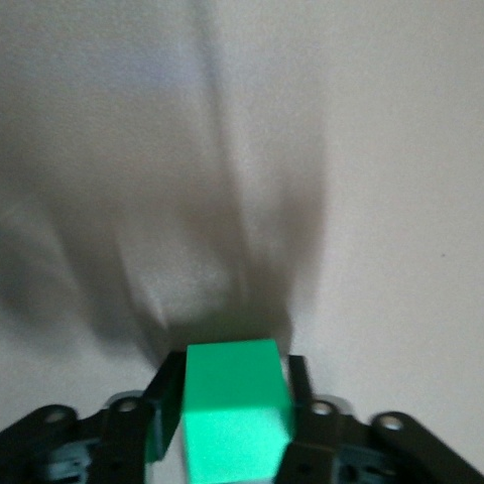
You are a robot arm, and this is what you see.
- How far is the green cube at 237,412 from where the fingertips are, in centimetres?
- 5 cm
